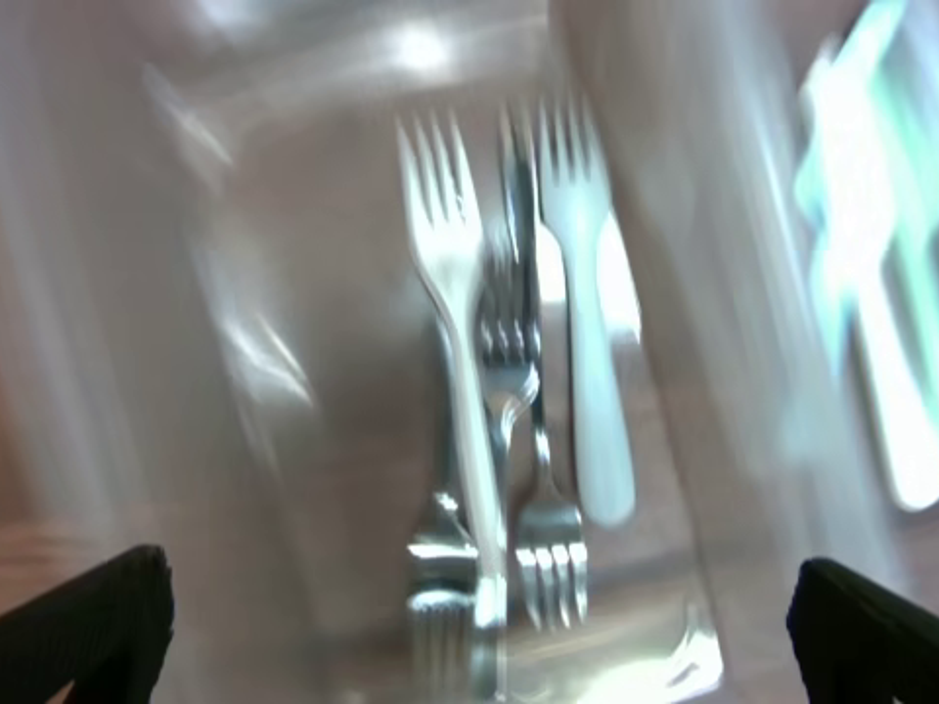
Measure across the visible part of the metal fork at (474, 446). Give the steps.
True size: about 21.7 cm
Opposite edges: (430, 118), (502, 651)
Size in the image = sqrt((502 - 430)^2 + (651 - 118)^2) = 538 px
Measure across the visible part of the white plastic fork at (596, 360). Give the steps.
True size: about 16.9 cm
Opposite edges: (563, 103), (618, 522)
Size in the image = sqrt((618 - 563)^2 + (522 - 103)^2) = 423 px
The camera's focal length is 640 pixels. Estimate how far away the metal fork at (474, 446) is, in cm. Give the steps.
Depth = focal length * true size / size in the image = 640 * 21.7 / 538 = 25.8 cm
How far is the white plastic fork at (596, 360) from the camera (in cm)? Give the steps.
Depth = focal length * true size / size in the image = 640 * 16.9 / 423 = 25.6 cm
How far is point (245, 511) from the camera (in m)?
0.257
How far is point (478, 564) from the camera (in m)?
0.259
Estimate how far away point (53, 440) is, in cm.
25.4
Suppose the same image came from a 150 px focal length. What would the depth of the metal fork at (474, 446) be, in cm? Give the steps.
Depth = focal length * true size / size in the image = 150 * 21.7 / 538 = 6.1 cm
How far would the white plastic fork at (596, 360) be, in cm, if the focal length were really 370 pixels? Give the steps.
Depth = focal length * true size / size in the image = 370 * 16.9 / 423 = 14.8 cm
